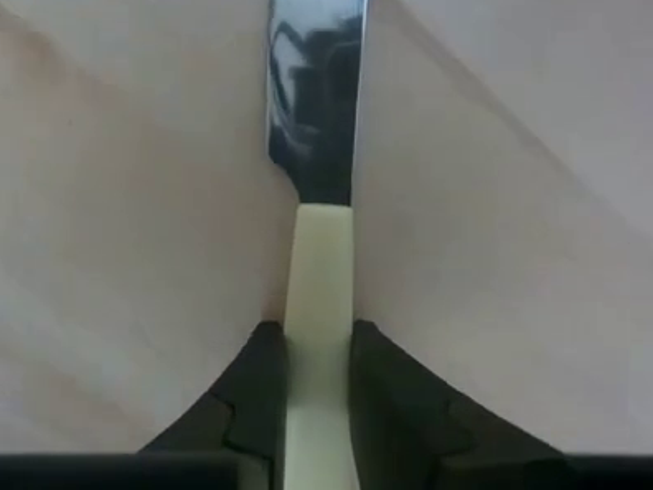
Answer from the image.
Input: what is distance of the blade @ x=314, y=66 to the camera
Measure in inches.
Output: ~3.3 in
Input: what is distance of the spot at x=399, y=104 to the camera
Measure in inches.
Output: ~3.4 in
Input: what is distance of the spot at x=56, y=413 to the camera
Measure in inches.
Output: ~3.9 in
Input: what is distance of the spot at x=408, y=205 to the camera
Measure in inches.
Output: ~3.7 in
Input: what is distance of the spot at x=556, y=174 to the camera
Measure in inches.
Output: ~3.9 in
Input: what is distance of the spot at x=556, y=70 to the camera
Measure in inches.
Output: ~3.6 in
